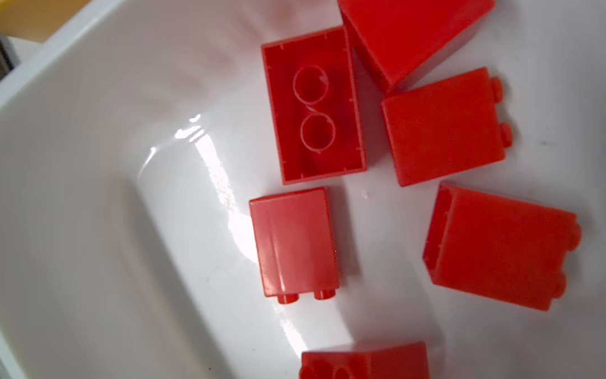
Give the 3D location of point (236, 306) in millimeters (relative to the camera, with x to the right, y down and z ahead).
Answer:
(-31, 52, 174)

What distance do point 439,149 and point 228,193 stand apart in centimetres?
9.1

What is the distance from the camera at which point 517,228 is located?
12.9 centimetres

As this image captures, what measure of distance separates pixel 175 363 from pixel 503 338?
0.143m

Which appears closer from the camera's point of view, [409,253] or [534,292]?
[534,292]

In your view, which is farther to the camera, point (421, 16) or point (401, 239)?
point (401, 239)

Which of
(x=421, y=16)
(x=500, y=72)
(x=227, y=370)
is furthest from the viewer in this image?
(x=227, y=370)

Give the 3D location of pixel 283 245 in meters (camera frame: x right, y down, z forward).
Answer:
(-0.008, 0.022, 0.151)

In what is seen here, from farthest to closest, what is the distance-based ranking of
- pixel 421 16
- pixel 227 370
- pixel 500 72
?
pixel 227 370, pixel 500 72, pixel 421 16

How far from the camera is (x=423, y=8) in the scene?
124mm

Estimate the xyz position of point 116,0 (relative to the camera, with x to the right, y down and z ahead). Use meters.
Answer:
(-0.051, -0.048, 0.108)

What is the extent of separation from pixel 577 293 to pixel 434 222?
6.5 cm

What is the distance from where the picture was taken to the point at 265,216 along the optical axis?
15.2 centimetres

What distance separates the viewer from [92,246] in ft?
0.539

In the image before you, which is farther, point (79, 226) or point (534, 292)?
point (79, 226)

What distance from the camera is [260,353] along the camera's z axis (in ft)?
0.564

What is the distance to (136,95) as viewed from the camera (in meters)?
0.146

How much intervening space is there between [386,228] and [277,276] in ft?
0.162

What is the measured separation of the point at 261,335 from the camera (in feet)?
0.564

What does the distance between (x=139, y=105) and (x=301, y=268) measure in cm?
8.7

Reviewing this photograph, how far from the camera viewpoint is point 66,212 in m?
0.155

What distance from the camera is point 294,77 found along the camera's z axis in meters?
0.140

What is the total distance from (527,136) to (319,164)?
8.2 centimetres
